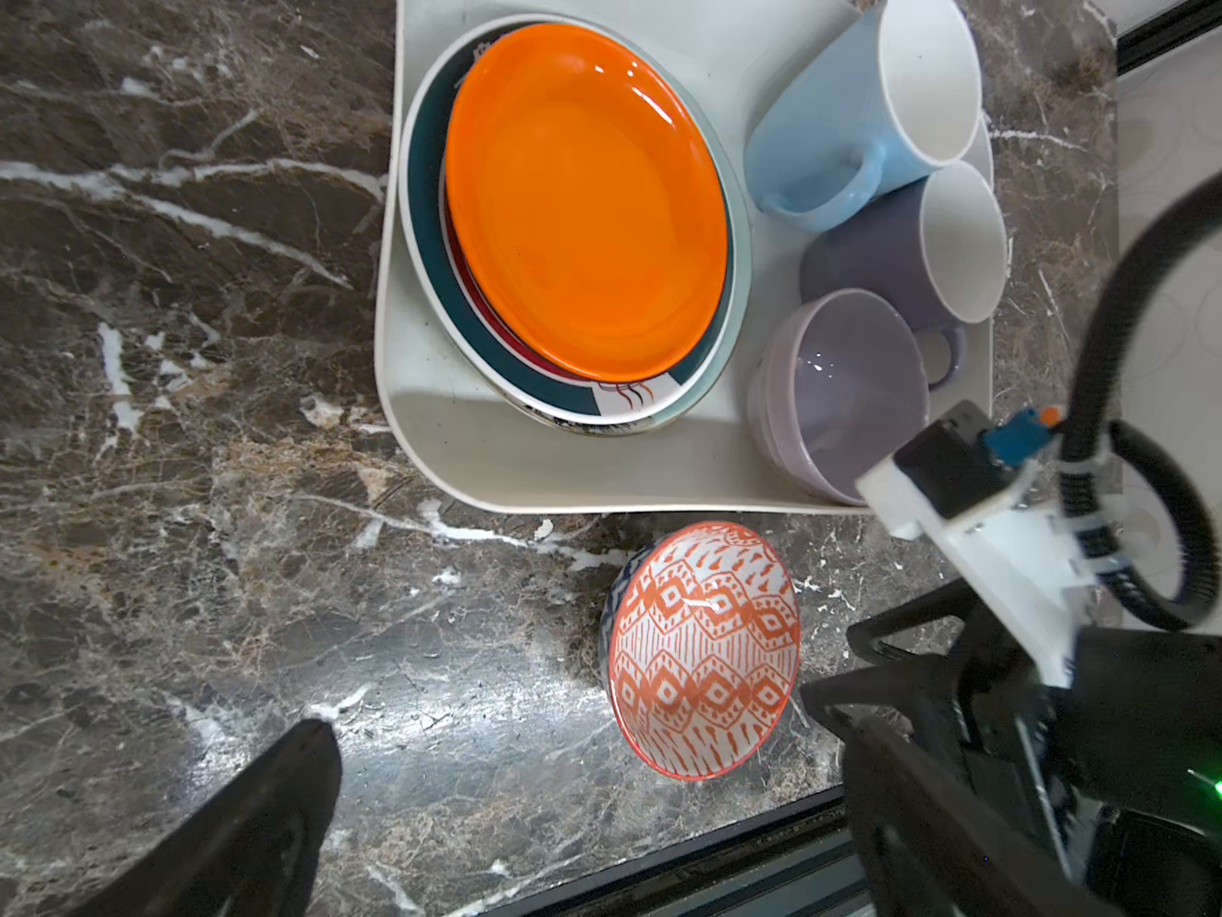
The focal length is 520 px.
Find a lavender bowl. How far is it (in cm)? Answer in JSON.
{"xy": [845, 388], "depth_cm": 33.4}
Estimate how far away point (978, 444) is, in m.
0.189
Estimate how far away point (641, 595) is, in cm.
28.8
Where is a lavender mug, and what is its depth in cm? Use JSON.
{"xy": [893, 254], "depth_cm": 28.9}
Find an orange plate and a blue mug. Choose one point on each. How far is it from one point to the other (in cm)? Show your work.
Orange plate: at (584, 199), depth: about 24.8 cm
Blue mug: at (830, 151), depth: about 27.4 cm
Difference across the image: about 13.6 cm
Depth difference = 27.4 - 24.8 = 2.6 cm
Total distance = sqrt(difference across the image^2 + depth difference^2) = sqrt(13.6^2 + 2.6^2) = 13.8 cm
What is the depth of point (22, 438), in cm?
18.8
